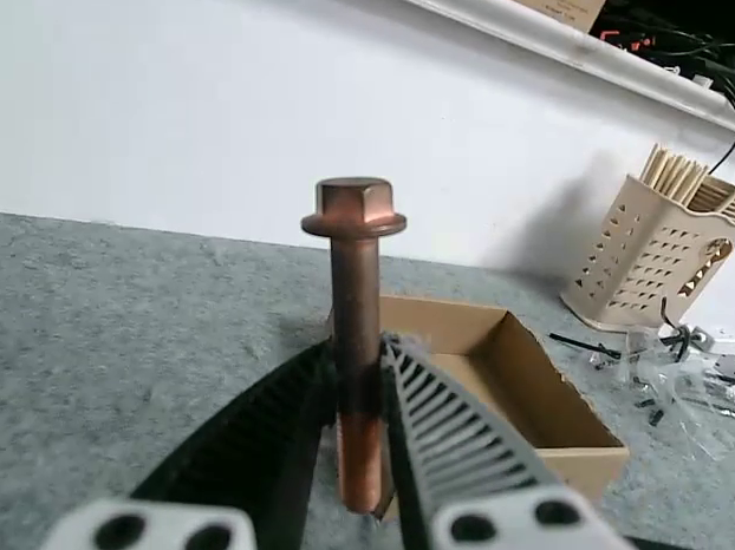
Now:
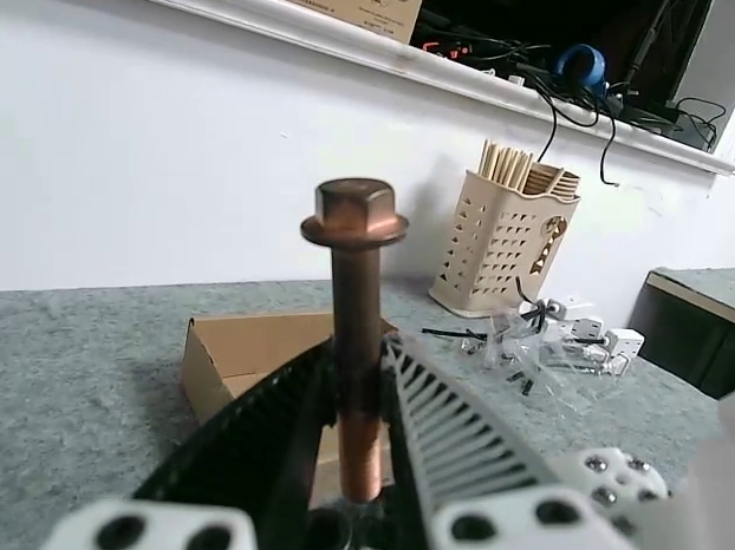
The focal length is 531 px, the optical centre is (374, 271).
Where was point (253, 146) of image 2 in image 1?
[413, 127]
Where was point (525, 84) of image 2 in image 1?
[712, 86]
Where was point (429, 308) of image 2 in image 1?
[559, 313]
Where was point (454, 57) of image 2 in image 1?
[635, 49]
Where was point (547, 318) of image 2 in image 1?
[690, 346]
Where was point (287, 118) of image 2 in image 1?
[450, 102]
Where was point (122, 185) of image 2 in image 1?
[290, 152]
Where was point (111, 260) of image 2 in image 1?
[270, 218]
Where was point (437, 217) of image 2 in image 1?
[584, 219]
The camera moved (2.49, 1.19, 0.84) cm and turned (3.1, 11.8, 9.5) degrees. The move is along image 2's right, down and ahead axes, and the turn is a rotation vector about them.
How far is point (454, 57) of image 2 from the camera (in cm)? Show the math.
In image 1: (635, 49)
Lens distortion: small
Corrected for the turn = (635, 49) rotated by (-3.1, -11.8, -9.5) degrees = (473, 68)
Shift in x = 473 - 454 = 19 px
Pixels from centre = 473 - 374 = 99 px
Depth = (focal length * move right - pixels from centre * move ahead) / shift = (531 * 2.49 - 99 * 0.84) / 19 = (1322.19 - 83.16) / 19 = 1239.03 / 19 = 65.2 cm
